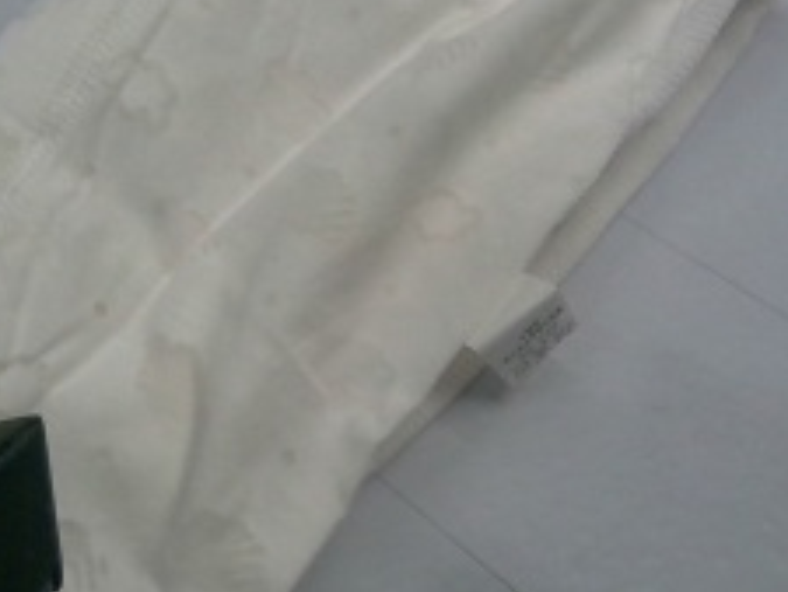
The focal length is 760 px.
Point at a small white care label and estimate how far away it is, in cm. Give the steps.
Position in the image: (534, 324)
Edges: (487, 365), (559, 293)
Size in pixels = √((559 - 487)² + (365 - 293)²) = 102 px
Real size ≈ 2.0 cm
Depth = focal length × real size / size in pixels = 760 × 2.0 / 102 = 14.9 cm
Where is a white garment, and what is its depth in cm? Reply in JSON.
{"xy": [194, 222], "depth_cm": 15.7}
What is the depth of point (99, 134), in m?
0.156
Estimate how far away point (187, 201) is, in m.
0.159
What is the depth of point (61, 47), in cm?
15.8
